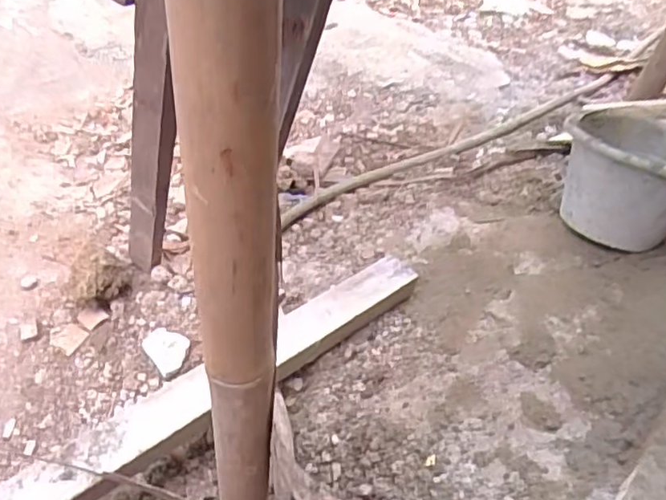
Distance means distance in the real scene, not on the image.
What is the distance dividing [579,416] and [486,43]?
120.2cm

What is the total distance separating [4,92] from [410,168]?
3.293 ft

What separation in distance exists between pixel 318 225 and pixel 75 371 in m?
0.502

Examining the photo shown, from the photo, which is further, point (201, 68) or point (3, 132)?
point (3, 132)

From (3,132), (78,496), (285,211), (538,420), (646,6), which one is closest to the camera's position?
(78,496)

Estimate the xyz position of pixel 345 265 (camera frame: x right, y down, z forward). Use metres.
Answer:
(0.019, 0.026, 1.042)

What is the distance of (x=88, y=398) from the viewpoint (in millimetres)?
920

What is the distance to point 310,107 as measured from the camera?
1462 millimetres

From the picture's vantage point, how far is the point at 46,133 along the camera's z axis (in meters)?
1.411

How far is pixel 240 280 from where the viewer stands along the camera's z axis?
0.416 m

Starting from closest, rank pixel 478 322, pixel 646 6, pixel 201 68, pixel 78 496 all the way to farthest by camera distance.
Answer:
pixel 201 68
pixel 78 496
pixel 478 322
pixel 646 6

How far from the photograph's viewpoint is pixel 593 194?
1.013 meters

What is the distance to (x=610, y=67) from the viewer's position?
165.0 cm

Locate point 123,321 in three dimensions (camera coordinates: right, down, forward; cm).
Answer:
(-35.5, 12.1, 100.7)

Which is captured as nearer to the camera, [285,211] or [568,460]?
[568,460]

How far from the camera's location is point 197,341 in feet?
3.200

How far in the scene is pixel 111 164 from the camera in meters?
1.327

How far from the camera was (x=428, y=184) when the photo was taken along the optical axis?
48.56 inches

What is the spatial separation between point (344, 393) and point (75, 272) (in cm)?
49.5

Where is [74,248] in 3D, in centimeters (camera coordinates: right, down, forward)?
(-48.9, -0.3, 111.9)

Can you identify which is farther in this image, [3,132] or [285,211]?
[3,132]

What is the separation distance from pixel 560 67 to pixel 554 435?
3.905ft

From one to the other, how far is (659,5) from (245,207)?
2.004 meters
